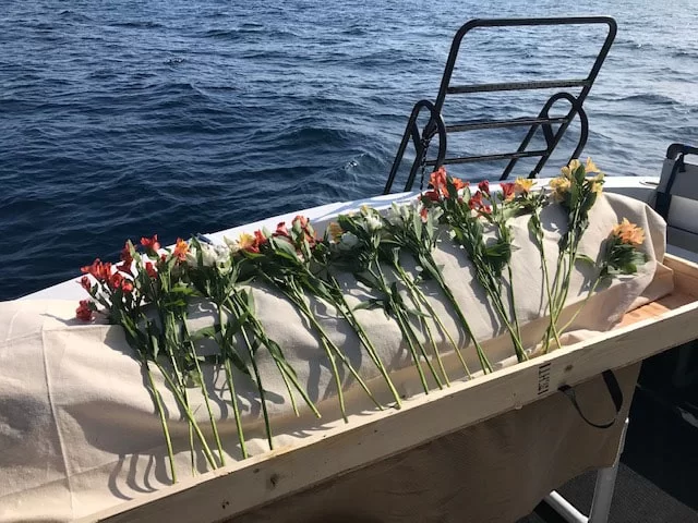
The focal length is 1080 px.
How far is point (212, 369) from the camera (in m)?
2.11
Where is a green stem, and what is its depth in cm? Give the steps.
Position in the image: (204, 392)
Endpoints: (182, 317), (225, 465)
Span in pixels = √((225 − 182)² + (465 − 317)²) = 154 px
Actual span ≈ 29.1 cm
Depth = focal length × actual span / span in pixels = 1080 × 29.1 / 154 = 204.1 cm
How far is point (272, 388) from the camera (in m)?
2.12
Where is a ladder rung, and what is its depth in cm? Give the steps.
Position in the image: (516, 86)
Endpoints: (446, 89), (590, 82)
Span in pixels = √((590 − 446)² + (89 − 82)²) = 144 px
Actual span ≈ 44.6 cm
Depth = focal length × actual span / span in pixels = 1080 × 44.6 / 144 = 334.5 cm
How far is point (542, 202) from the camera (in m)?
2.60
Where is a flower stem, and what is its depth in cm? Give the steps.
Position in the image: (160, 416)
Endpoints: (144, 356), (176, 482)
Span in pixels = √((176 − 144)² + (482 − 356)²) = 130 px
Actual span ≈ 24.1 cm
Depth = focal length × actual span / span in pixels = 1080 × 24.1 / 130 = 200.2 cm
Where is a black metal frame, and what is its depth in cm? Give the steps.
Position in the image: (471, 125)
Endpoints: (384, 189), (615, 34)
Span in pixels = √((615 − 384)² + (189 − 34)²) = 278 px
Actual span ≈ 90.8 cm
Depth = focal length × actual span / span in pixels = 1080 × 90.8 / 278 = 352.7 cm
